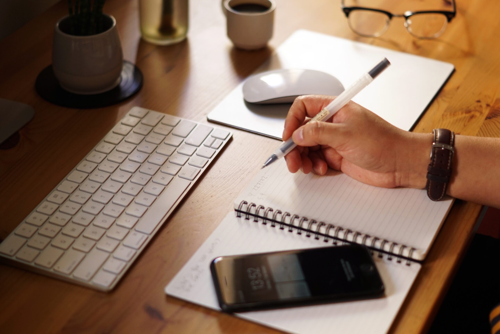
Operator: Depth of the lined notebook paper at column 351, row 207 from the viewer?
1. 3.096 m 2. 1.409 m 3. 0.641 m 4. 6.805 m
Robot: 3
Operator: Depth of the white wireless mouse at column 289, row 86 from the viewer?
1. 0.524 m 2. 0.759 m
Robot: 2
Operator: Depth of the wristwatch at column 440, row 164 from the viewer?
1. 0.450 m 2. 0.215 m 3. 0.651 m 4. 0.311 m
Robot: 3
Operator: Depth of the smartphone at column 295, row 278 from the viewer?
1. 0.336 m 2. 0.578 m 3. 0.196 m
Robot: 2
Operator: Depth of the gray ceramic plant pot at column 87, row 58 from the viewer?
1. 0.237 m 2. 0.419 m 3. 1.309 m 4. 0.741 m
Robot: 4
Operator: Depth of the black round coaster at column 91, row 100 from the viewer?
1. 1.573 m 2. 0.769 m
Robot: 2
